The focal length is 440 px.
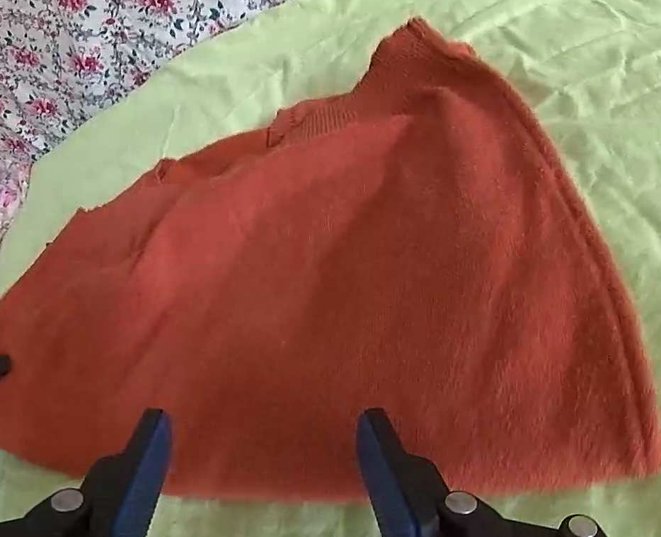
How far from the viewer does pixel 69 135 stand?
619 millimetres

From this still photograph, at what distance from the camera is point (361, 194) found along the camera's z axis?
215mm

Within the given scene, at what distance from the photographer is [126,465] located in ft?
0.269

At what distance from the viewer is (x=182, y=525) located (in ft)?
0.565

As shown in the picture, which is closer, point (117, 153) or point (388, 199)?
point (388, 199)

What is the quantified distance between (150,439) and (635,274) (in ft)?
0.549

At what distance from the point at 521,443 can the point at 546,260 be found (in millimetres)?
60

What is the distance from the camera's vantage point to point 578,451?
100mm

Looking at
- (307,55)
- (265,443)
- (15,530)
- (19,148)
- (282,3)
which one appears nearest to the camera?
(15,530)

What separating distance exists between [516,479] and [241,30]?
518 millimetres

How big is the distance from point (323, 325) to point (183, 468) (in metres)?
0.097

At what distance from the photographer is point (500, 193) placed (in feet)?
0.533

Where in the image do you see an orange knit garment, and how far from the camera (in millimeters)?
(374, 279), 181 millimeters

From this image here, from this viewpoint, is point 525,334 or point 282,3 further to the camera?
point 282,3

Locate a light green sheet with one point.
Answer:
(657, 123)

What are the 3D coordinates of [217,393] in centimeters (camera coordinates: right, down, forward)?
(-5.2, 5.8, 19.1)

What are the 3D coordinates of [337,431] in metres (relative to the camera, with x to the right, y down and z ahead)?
(0.004, 0.060, 0.152)

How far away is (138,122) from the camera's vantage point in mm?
497

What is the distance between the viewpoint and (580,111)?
0.644 feet
